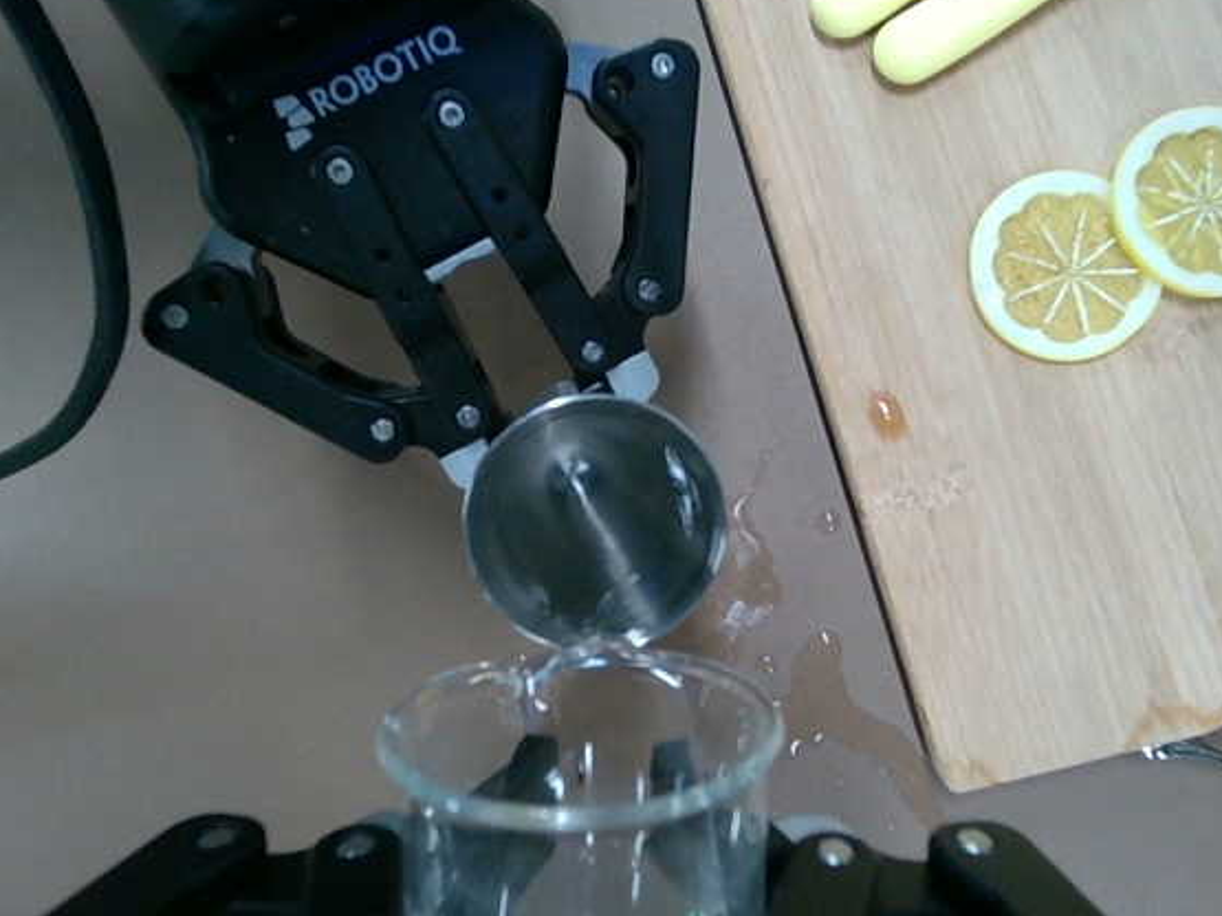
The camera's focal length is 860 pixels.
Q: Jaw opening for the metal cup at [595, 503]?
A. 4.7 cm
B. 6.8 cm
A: A
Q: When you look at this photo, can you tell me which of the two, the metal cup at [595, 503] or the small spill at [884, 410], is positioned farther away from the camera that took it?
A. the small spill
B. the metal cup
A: A
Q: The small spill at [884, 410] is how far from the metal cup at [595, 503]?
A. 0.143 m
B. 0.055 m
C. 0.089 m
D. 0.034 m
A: A
